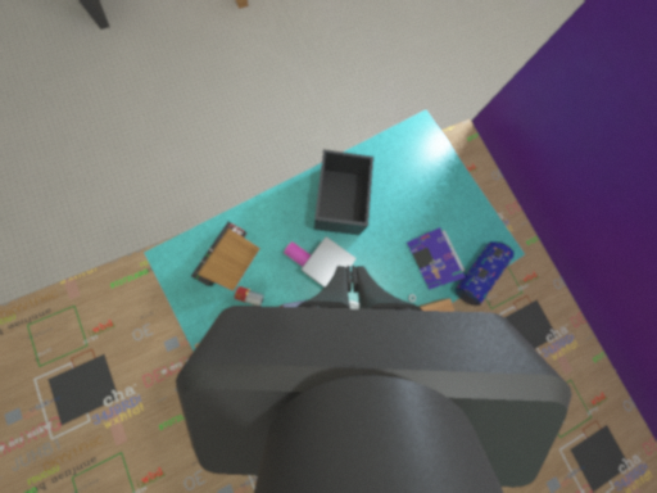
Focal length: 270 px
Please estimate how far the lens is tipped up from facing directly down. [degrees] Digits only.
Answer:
11
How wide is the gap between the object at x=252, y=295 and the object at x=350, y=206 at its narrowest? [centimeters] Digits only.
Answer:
16.0
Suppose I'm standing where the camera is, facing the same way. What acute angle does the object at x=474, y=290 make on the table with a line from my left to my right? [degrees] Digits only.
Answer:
49
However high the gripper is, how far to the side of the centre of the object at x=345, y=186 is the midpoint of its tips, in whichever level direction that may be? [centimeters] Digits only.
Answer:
18.4
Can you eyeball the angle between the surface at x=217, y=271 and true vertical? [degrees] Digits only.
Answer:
51
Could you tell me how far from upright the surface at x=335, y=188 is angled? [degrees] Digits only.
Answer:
90
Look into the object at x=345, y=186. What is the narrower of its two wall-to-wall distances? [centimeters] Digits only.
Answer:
8.7
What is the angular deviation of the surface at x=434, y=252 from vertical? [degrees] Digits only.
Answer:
52
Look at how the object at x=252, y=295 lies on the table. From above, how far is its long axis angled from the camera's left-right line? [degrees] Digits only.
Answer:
18
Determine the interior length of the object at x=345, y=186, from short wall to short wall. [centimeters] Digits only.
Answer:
12.7
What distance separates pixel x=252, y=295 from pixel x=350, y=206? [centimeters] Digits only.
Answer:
26.8
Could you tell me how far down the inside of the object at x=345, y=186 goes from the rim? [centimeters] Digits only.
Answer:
7.4
